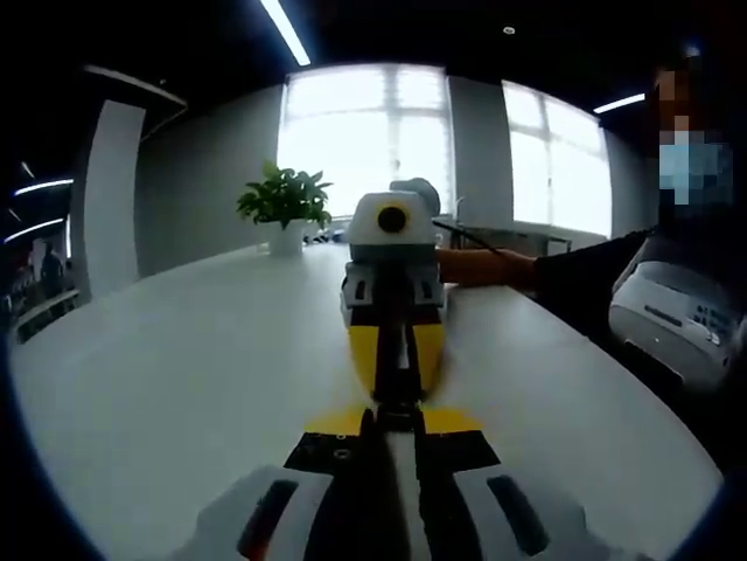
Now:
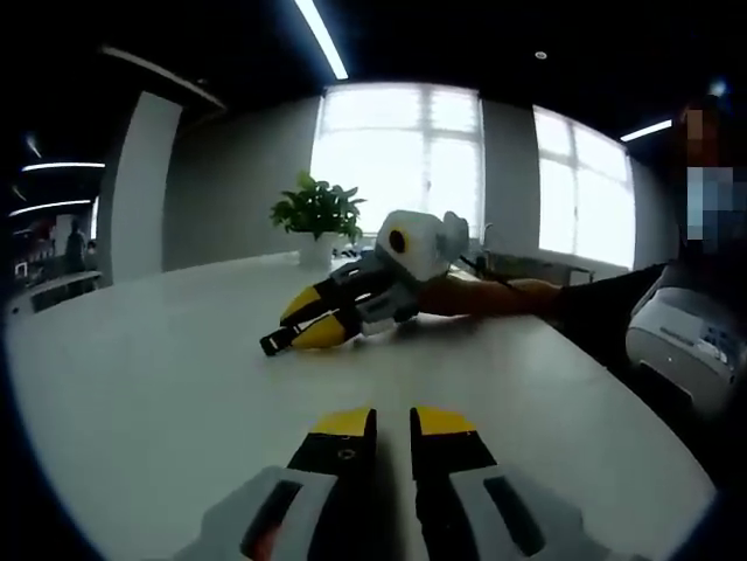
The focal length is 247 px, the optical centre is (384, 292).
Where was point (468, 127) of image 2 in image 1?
[435, 104]
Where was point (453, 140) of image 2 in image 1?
[420, 118]
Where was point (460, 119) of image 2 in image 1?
[427, 97]
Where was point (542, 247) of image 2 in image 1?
[517, 218]
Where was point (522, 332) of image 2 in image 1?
[501, 305]
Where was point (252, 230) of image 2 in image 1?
[223, 226]
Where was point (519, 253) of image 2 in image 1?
[494, 225]
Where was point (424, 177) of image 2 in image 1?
[392, 155]
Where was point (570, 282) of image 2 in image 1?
[547, 252]
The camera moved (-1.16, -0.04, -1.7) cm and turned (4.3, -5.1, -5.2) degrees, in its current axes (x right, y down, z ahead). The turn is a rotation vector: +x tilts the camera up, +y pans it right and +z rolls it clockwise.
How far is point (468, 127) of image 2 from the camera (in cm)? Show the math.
In image 1: (435, 104)
Lens distortion: too large to triangulate
Depth ≈ 209.9 cm
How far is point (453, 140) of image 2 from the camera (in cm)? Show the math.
In image 1: (420, 118)
Lens distortion: too large to triangulate
Depth ≈ 215.1 cm
